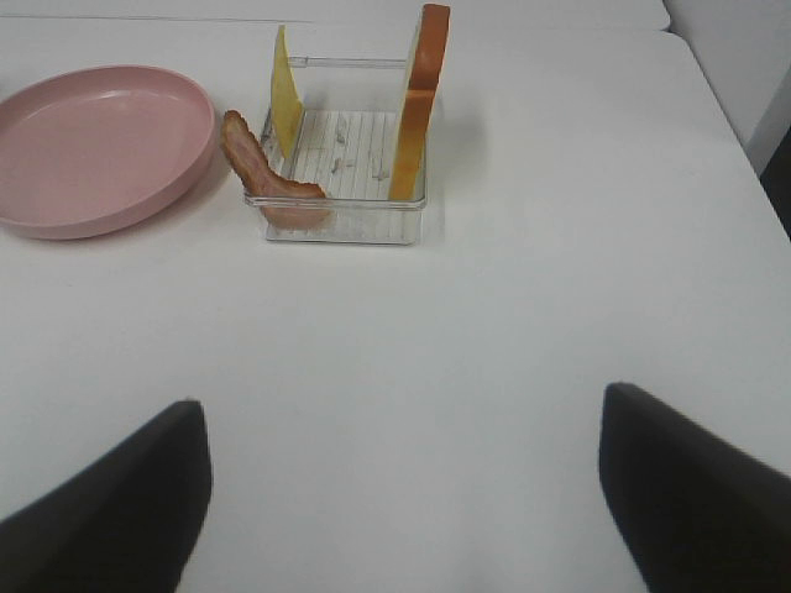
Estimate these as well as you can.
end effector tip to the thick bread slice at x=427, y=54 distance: 355 mm.
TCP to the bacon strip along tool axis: 338 mm.
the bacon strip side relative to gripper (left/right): Left.
